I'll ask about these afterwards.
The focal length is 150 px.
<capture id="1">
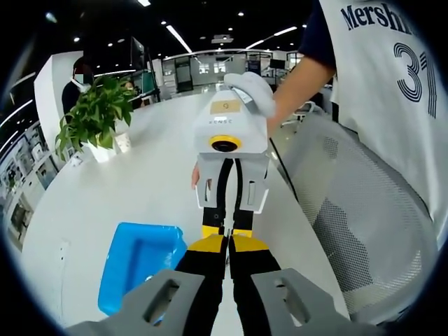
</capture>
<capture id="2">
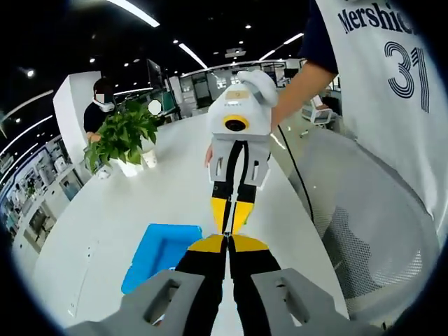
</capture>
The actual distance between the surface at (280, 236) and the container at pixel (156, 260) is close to 25 cm.
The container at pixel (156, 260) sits 24 cm from the camera.
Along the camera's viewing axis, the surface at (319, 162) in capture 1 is 27 cm out.
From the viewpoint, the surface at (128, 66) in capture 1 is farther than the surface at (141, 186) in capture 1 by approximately 310 cm.
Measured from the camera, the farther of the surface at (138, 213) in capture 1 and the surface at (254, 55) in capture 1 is the surface at (254, 55) in capture 1.
